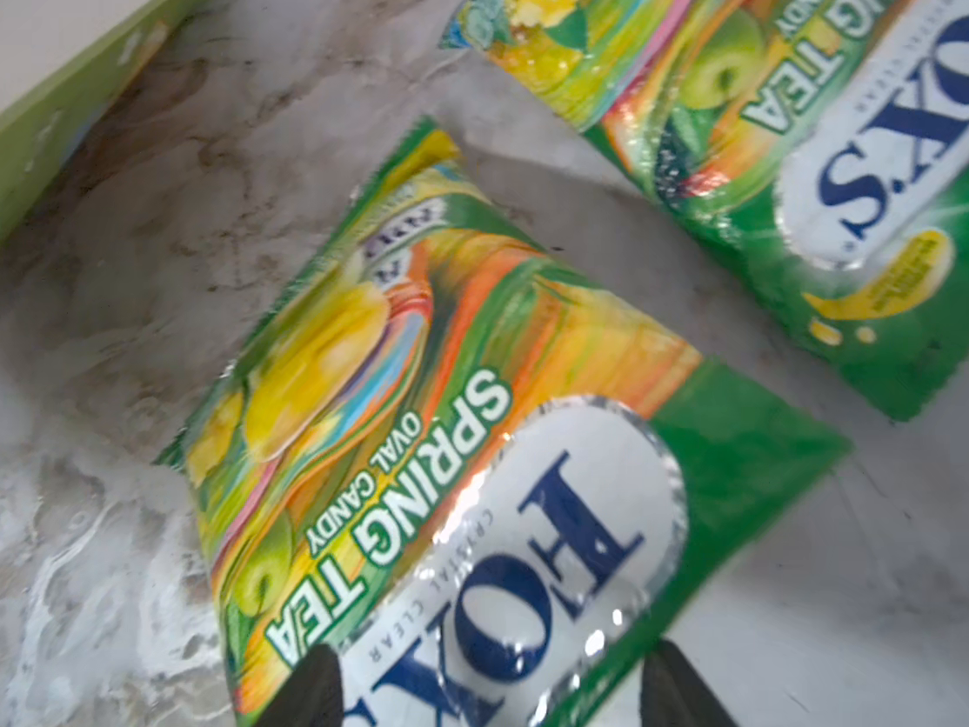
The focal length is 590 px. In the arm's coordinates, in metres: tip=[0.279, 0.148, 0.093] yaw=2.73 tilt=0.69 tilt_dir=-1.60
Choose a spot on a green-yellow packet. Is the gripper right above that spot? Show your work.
Green-yellow packet: at (437, 456)
Going straight down, the gripper lands at: (498, 656)
Gap right in the image ≈ -0.016 m
Gap up in the image ≈ 0.031 m
Image right, in the arm's axes = (cos(yaw), sin(yaw)) = (cos(2.73), sin(2.73)) = (-0.916, 0.400)
Image up, in the arm's axes = (-sin(yaw), cos(yaw)) = (-0.400, -0.916)
Move = gap right × image right + gap up × image up = -0.016 × (-0.916, 0.400) + 0.031 × (-0.400, -0.916) = (0.002, -0.035) m
Target = tip + move = (0.279, 0.148) + (0.002, -0.035) = (0.281, 0.113) m
Distance to move = √(0.002² + (-0.035)²) = 0.035 m
Lined up (within 0.02 m)? 0.035 ≥ 0.02, so no
